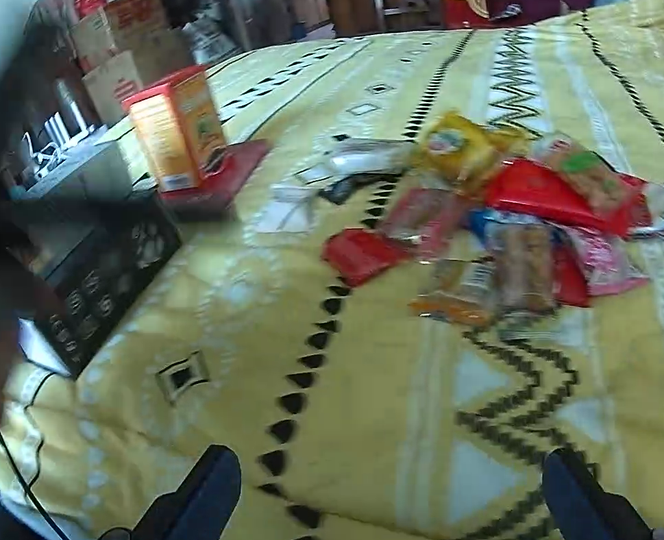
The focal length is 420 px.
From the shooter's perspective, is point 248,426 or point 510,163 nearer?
point 248,426

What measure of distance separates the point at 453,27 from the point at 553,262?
164.5cm

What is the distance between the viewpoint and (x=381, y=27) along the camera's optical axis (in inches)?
71.98

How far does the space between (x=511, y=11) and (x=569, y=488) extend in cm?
164.8

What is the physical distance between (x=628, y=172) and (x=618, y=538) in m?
0.41

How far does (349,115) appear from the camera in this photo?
1.942 ft

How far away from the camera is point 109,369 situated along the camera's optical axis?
0.29m

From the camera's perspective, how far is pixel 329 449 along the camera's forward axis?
19.6 cm

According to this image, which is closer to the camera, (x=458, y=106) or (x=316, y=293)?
(x=316, y=293)

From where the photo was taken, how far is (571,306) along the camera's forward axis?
0.24 metres

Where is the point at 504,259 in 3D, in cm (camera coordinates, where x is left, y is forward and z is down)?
(-11.2, 25.9, -0.9)

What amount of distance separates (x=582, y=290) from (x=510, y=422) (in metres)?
0.12

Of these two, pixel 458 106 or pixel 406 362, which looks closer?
pixel 406 362

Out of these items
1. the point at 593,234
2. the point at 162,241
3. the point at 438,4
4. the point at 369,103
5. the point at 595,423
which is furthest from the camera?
the point at 438,4

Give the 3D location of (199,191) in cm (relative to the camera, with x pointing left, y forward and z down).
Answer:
(15.9, 48.0, -9.6)

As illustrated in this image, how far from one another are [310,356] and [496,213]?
0.17 m

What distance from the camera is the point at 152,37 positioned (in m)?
1.61

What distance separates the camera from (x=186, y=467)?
0.21 metres

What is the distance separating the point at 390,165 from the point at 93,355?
32.3 cm

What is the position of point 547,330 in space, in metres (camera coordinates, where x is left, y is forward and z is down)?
(-0.130, 0.229, 0.034)

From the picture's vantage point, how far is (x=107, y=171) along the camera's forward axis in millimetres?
355

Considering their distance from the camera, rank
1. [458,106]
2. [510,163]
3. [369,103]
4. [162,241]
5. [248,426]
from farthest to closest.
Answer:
[369,103], [458,106], [162,241], [510,163], [248,426]

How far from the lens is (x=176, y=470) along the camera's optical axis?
212 millimetres
